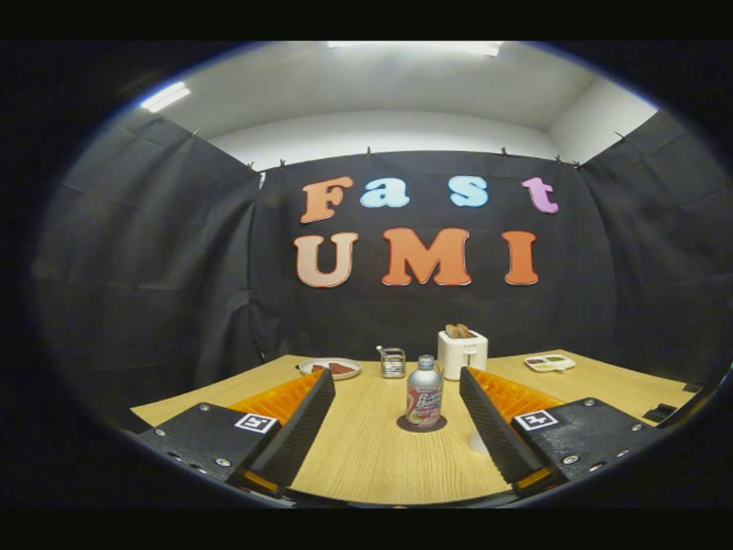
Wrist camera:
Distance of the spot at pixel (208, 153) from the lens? 93 centimeters.
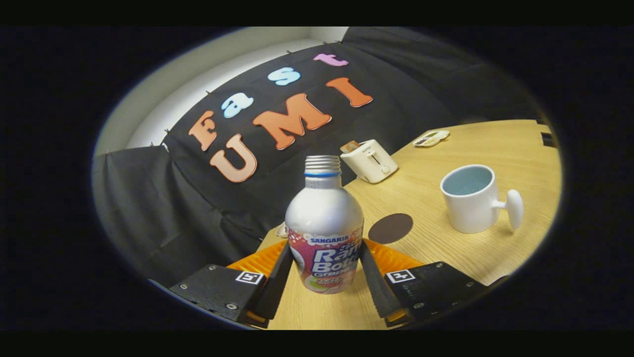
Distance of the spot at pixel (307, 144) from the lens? 85 centimeters.
